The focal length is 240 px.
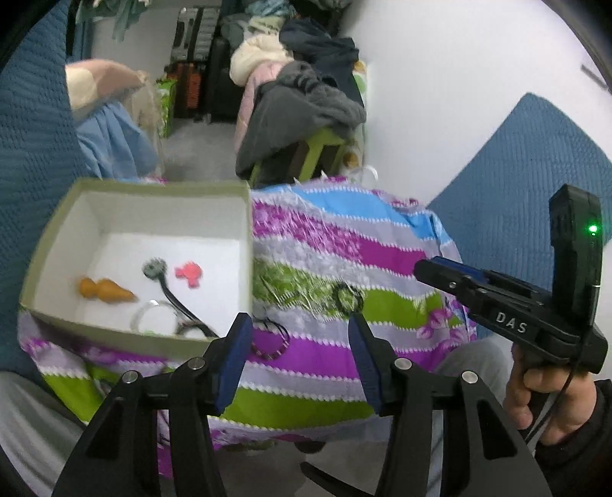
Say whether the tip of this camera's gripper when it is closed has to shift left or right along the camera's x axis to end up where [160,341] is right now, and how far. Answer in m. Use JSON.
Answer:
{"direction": "left", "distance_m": 0.112}

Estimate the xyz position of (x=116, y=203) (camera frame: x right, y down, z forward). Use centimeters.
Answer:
(-24.3, -7.0, 23.3)

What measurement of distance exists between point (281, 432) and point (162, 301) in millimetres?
212

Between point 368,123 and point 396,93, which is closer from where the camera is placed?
point 396,93

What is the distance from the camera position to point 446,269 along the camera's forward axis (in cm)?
15.7

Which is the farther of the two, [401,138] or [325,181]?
[401,138]

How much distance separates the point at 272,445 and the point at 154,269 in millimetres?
539

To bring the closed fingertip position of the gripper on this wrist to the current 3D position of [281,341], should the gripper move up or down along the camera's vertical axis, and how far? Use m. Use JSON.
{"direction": "down", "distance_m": 0.069}

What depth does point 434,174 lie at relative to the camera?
569mm

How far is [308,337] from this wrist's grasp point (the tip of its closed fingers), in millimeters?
170

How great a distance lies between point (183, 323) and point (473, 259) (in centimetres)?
53.9

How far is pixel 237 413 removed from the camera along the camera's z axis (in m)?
0.21

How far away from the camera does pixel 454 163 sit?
494 mm

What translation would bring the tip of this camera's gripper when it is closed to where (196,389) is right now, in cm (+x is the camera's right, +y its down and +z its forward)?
(-3.4, 0.9, -6.7)

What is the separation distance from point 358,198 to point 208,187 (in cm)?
32.6

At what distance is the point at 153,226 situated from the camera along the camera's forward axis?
28.6 centimetres

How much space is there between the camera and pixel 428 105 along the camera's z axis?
1.777ft

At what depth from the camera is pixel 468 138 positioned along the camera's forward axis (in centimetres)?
43.0

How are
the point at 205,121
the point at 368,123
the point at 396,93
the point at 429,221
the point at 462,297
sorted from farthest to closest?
the point at 205,121, the point at 368,123, the point at 396,93, the point at 429,221, the point at 462,297

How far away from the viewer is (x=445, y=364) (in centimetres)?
28.8

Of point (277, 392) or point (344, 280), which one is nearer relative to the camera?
point (277, 392)

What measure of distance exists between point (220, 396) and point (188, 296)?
0.783ft

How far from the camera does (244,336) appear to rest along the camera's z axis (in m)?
0.10

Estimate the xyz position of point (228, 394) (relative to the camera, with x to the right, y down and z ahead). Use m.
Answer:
(-0.027, 0.051, 0.073)

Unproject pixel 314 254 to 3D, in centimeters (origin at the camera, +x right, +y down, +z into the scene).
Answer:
(2.1, -0.4, 37.7)

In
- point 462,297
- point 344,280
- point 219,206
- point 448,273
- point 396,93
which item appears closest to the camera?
point 462,297

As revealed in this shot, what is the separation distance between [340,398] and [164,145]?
143.7cm
